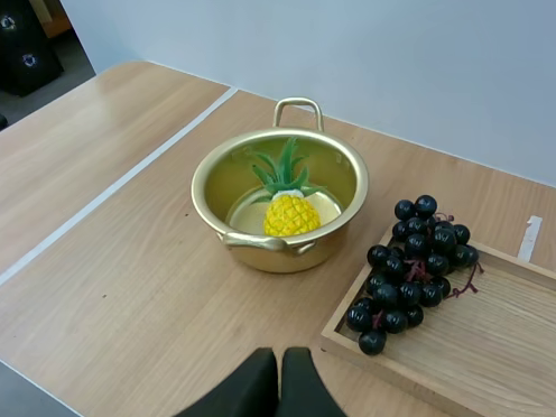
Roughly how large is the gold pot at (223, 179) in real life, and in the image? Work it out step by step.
Physical size ≈ 15.7 cm
Edge pixels: (239, 135), (334, 251)
Size in pixels = √((334 − 239)² + (251 − 135)²) = 150 px
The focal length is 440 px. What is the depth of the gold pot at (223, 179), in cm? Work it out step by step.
Distance from the camera = focal length × physical size / size in pixels = 440 × 15.7 / 150 = 46.1 cm
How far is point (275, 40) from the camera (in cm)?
55.1
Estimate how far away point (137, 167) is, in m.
0.53
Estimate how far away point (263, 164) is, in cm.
46.4
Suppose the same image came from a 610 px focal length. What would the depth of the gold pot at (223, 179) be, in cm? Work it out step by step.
Distance from the camera = focal length × physical size / size in pixels = 610 × 15.7 / 150 = 63.8 cm
